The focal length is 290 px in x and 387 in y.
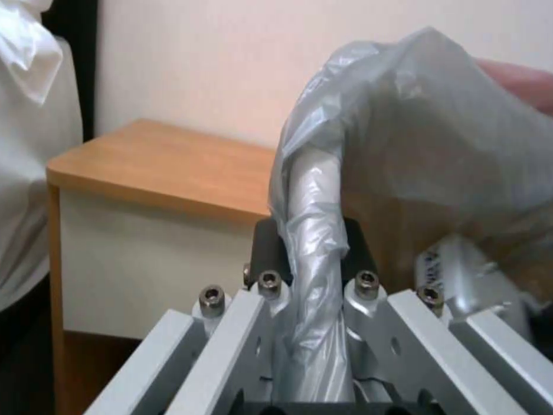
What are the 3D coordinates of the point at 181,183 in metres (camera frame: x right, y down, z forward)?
(-0.112, -0.021, 0.337)

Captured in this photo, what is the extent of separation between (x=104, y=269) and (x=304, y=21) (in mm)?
501

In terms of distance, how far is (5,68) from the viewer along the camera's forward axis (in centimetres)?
32.1

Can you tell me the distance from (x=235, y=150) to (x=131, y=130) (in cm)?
18.3

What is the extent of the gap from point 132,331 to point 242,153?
0.294m

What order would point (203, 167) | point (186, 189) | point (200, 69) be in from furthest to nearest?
point (200, 69) → point (203, 167) → point (186, 189)

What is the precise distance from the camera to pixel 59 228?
312 millimetres

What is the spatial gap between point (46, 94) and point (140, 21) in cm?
24.9

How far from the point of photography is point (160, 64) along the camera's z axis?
57.6 cm

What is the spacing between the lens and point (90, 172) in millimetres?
304

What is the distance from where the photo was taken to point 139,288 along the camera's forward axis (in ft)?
1.118

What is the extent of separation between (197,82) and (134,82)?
12.5 centimetres

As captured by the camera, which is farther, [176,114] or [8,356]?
[176,114]

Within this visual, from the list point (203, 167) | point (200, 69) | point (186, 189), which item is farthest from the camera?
point (200, 69)

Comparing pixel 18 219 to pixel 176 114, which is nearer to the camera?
pixel 18 219

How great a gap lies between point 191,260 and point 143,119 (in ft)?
1.172

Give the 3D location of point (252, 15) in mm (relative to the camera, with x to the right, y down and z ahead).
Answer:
(-48, -290, 575)

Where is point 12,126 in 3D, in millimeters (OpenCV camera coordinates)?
(-312, -72, 333)

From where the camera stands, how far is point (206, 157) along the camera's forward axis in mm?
462

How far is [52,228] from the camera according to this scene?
1.021 feet

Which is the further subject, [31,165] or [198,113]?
[198,113]

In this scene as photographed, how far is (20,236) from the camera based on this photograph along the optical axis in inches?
13.86

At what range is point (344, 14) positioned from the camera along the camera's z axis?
0.595m
